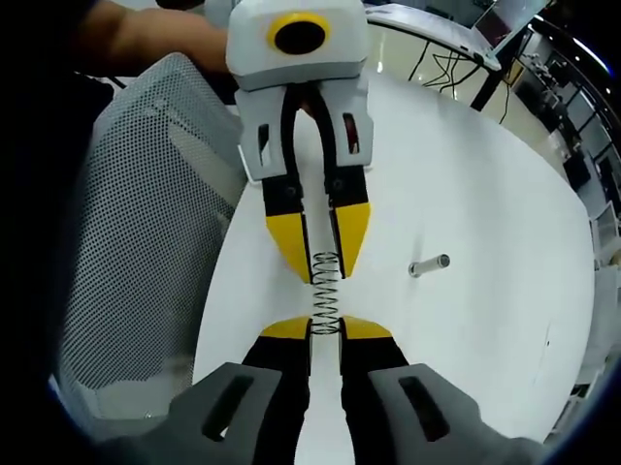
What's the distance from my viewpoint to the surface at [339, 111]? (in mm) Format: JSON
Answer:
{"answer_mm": 107}
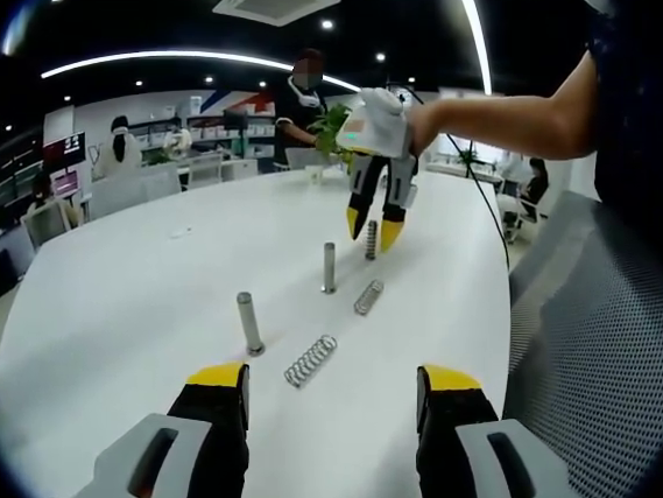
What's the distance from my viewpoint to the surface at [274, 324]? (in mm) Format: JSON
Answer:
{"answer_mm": 229}
